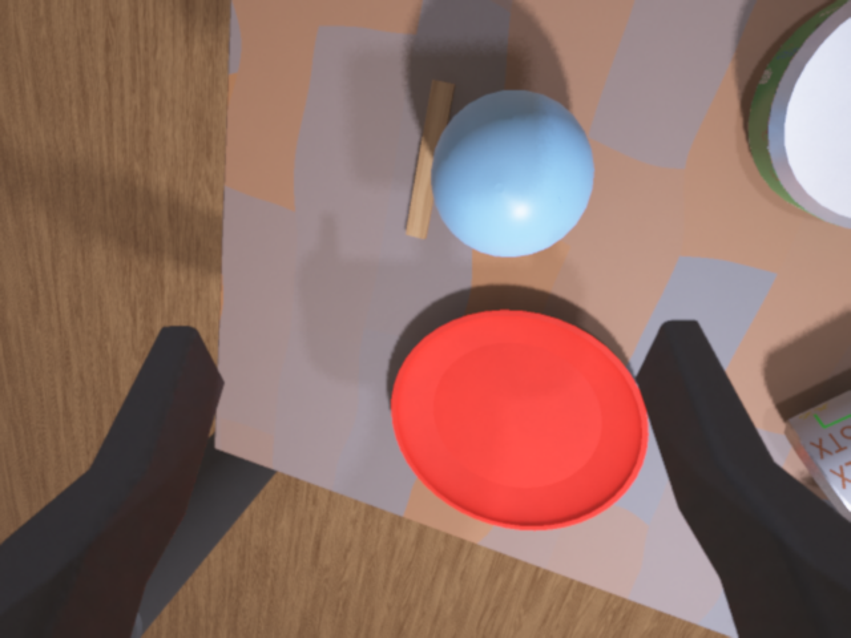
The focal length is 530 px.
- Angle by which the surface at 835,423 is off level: 77°
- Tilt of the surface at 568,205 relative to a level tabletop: 52°
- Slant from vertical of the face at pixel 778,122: 46°
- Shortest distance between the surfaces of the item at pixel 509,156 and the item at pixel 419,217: 0.015 m
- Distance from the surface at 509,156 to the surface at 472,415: 0.163 m
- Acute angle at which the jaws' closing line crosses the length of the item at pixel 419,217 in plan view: 78°
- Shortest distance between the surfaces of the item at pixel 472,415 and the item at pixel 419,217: 0.044 m
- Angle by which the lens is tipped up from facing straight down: 27°
